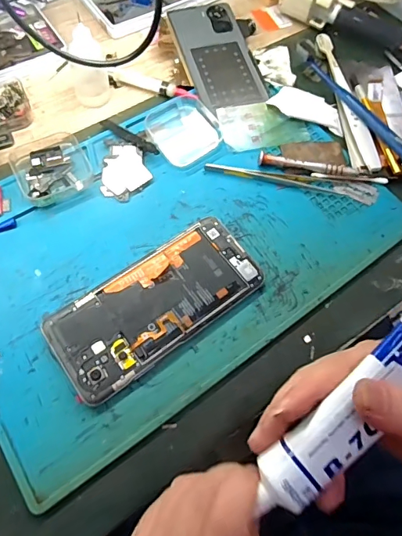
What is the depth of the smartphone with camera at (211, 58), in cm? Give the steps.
Edge pixels: (195, 6), (236, 106)
Physical span across the line of sight ~ 11.9 cm
Span in pixels = sqrt((236 - 195)**2 + (106 - 6)**2) = 108 px
Focal length ~ 440 px
Depth = focal length * physical span / span in pixels = 440 * 11.9 / 108 = 48.5 cm
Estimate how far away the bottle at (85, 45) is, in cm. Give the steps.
Edge pixels: (77, 12), (102, 106)
Physical span across the line of sight ~ 9.4 cm
Span in pixels = sqrt((102 - 77)**2 + (106 - 12)**2) = 97 px
Depth = focal length * physical span / span in pixels = 440 * 9.4 / 97 = 42.6 cm
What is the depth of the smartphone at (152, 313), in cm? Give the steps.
Edge pixels: (62, 368), (245, 252)
Physical span across the line of sight ~ 17.0 cm
Span in pixels = sqrt((245 - 62)**2 + (368 - 252)**2) = 217 px
Depth = focal length * physical span / span in pixels = 440 * 17.0 / 217 = 34.5 cm
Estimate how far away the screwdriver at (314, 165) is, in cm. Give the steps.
Edge pixels: (259, 158), (358, 174)
Physical span across the line of sight ~ 9.6 cm
Span in pixels = sqrt((358 - 259)**2 + (174 - 158)**2) = 100 px
Depth = focal length * physical span / span in pixels = 440 * 9.6 / 100 = 42.2 cm
